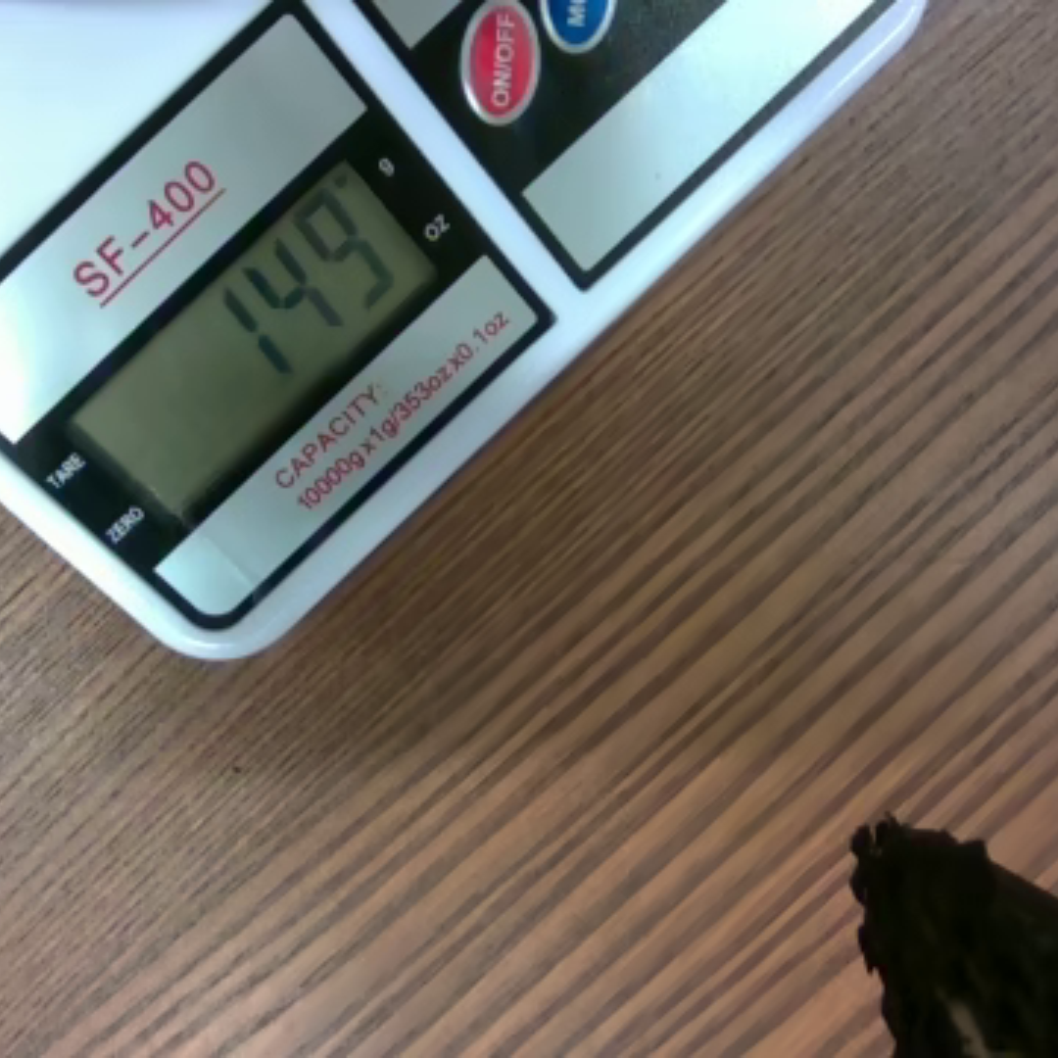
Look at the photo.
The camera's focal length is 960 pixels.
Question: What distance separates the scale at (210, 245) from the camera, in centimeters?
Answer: 12.5 cm.

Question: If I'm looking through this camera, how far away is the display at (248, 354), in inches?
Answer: 5.1 in.

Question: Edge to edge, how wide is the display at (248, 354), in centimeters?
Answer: 2.0 cm.

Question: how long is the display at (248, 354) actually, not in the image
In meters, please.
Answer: 0.050 m.

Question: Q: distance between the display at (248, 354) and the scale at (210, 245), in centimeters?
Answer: 1.5 cm.

